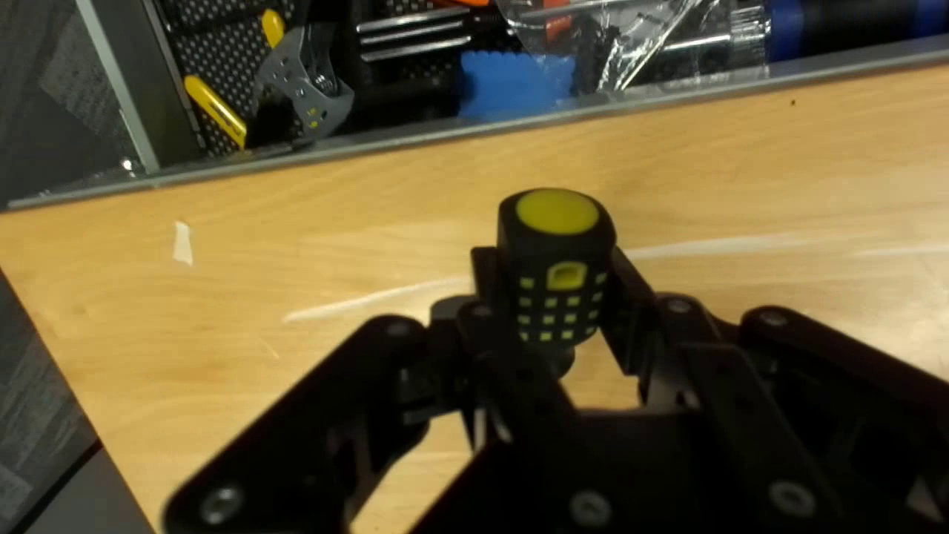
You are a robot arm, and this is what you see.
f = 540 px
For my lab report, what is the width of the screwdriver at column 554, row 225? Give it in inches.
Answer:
Best guess: 1.1 in.
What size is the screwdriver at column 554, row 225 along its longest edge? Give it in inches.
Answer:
It's 1.8 in long.
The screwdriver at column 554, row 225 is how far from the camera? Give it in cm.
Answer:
Around 14.3 cm.
